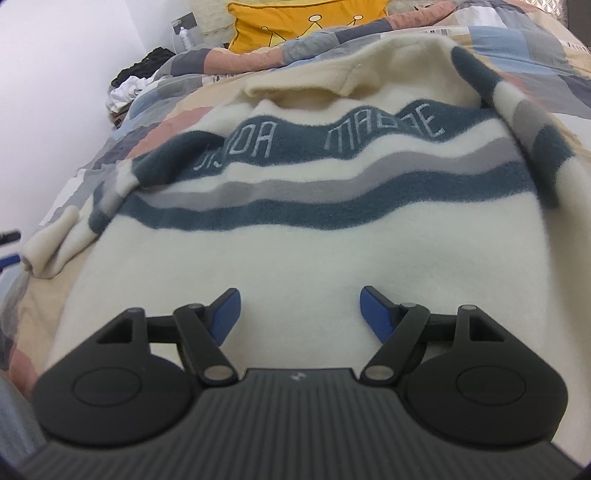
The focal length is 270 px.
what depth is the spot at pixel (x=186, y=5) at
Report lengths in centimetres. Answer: approx. 100.4 cm
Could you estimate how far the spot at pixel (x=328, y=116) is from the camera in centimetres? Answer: approx. 33.8 cm
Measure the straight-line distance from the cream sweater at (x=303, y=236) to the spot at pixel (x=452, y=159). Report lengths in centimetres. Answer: approx. 13.6 cm
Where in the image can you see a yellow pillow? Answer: (x=295, y=22)
